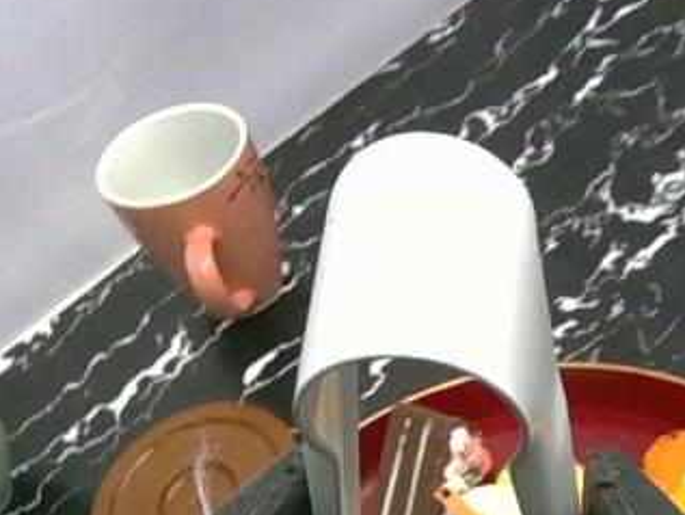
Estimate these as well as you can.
<question>Who is nearer to the camera, the spot at pixel <14, 418> or the spot at pixel <539, 5>?</question>
<answer>The spot at pixel <14, 418>, it seems.</answer>
<question>From the camera's point of view, which is nearer: the spot at pixel <619, 37> or the spot at pixel <178, 479>?</question>
<answer>the spot at pixel <178, 479></answer>
<question>What's the depth of the spot at pixel <562, 46> in this frame? Round it.</question>
<answer>67 centimetres, roughly.</answer>
<question>Estimate the distance from the camera to the spot at pixel <627, 505>. Round it.</question>
<answer>Its depth is about 11 centimetres.</answer>
<question>Range to the spot at pixel <264, 342>? Round it.</question>
<answer>That's 55 centimetres.</answer>
<question>Measure the spot at pixel <264, 342> to the spot at pixel <627, 505>, straight line. Round it.</question>
<answer>That's roughly 45 centimetres.</answer>
